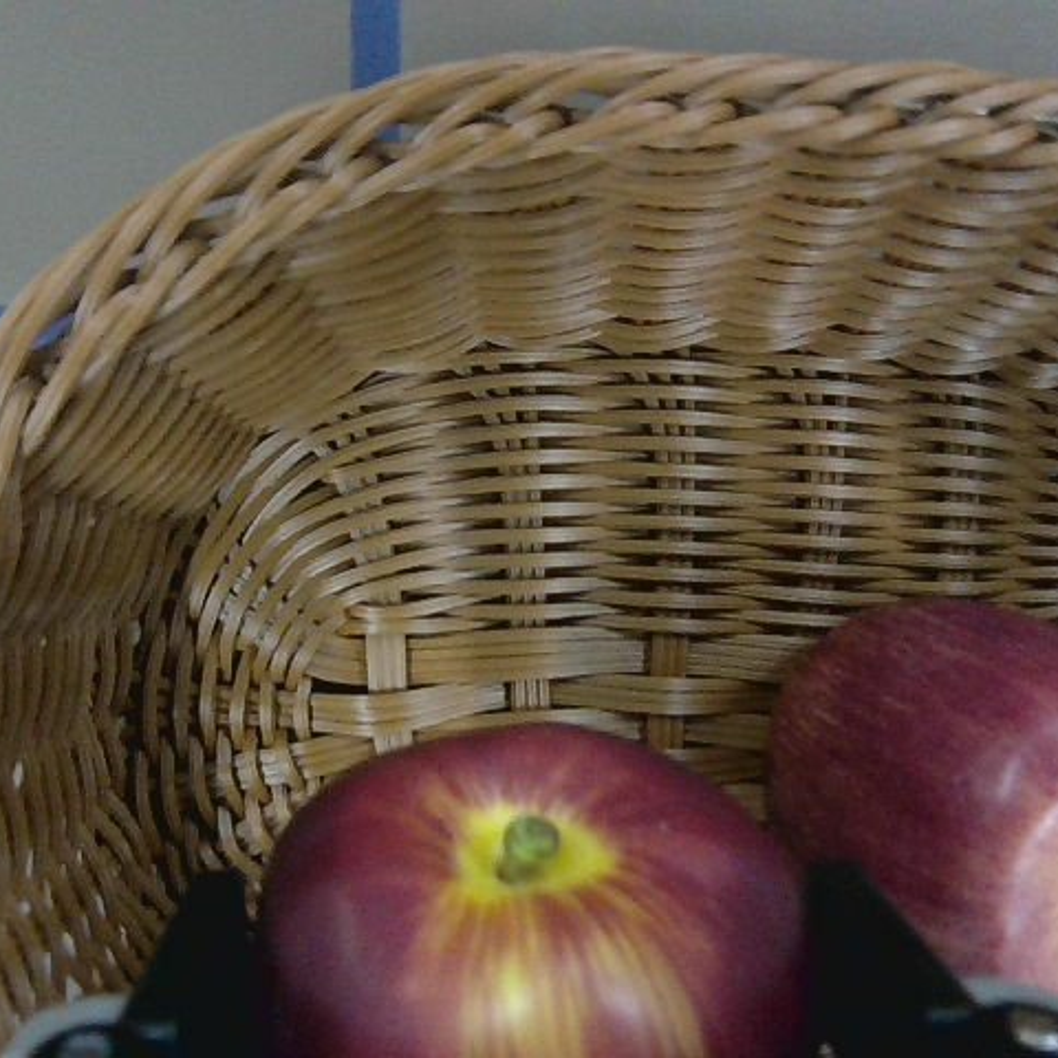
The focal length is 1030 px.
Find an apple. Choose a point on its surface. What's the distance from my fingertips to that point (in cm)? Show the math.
Where the fingertips would meet: at (518, 898), depth ≈ 16.0 cm
Apple: at (538, 891), depth ≈ 12.7 cm
Forward = object depth − fingertip depth = 12.7 − 16.0 = -3.3 cm
Right of the fingertips ≈ 0.0 cm
Down from the fingertips ≈ -1.3 cm
Distance = √(forward² + right² + down²) = √((-3.3)² + 0.0² + (-1.3)²) = 3.5 cm
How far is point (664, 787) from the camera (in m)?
0.14
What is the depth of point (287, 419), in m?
0.20
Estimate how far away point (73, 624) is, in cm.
18.2
